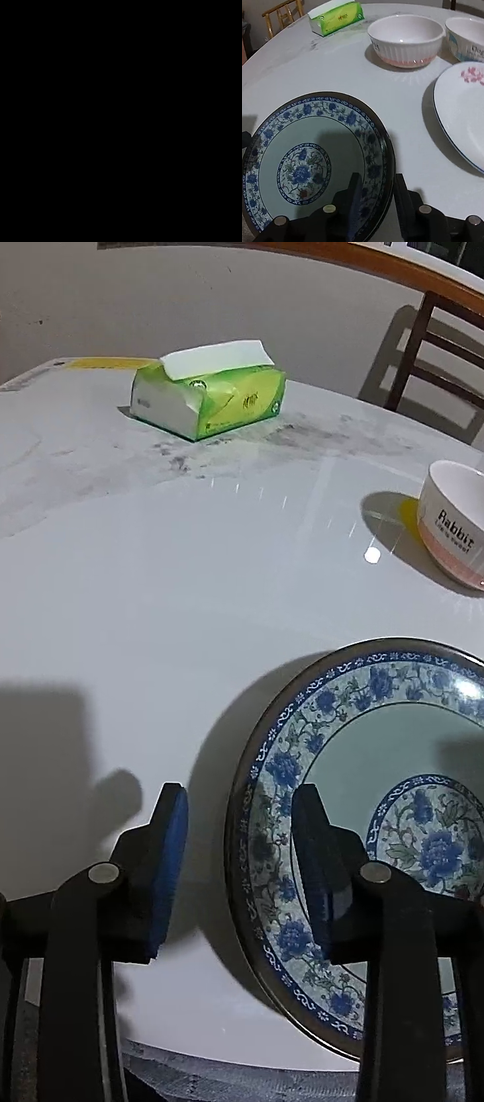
Query: Tell me how far into the scene the point at x=242, y=135 sits, measured from the camera. Give it in centimetres. A rough figure will do. Number only.
Result: 16
Query: how far apart the large blue-and-white floral ceramic plate at x=315, y=160 and the point at x=250, y=151
Give it in centimetres. A rough figure will do. Number only.
Result: 10
Query: Is the large blue-and-white floral ceramic plate at x=315, y=160 more than 40 centimetres from where the picture was taken? Write 1 for yes and 0 for no.
Result: 0
